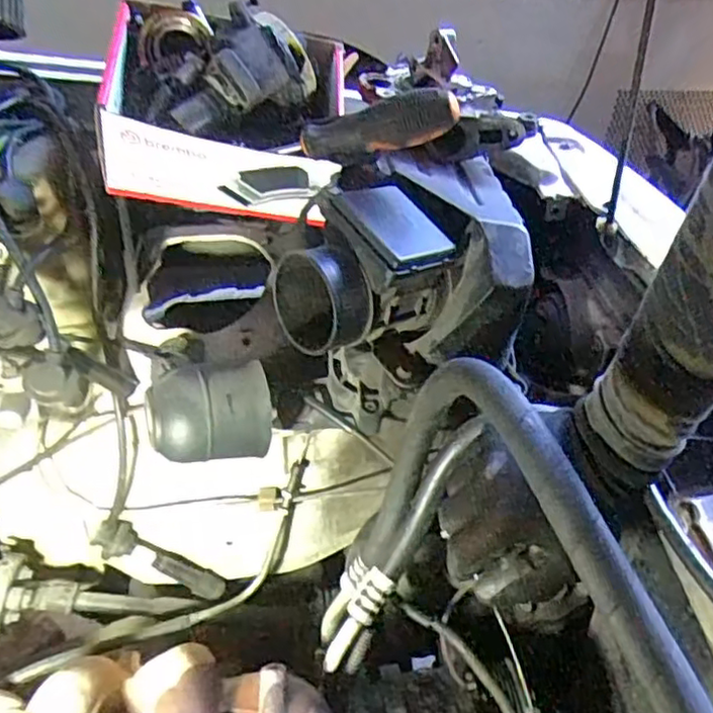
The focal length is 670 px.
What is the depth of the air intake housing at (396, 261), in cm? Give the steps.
Opposite edges: (327, 239), (531, 241)
True size: about 14.8 cm
Apparent size = sqrt((531 - 327)^2 + (241 - 239)^2) = 204 px
Depth = focal length * true size / apparent size = 670 * 14.8 / 204 = 48.6 cm
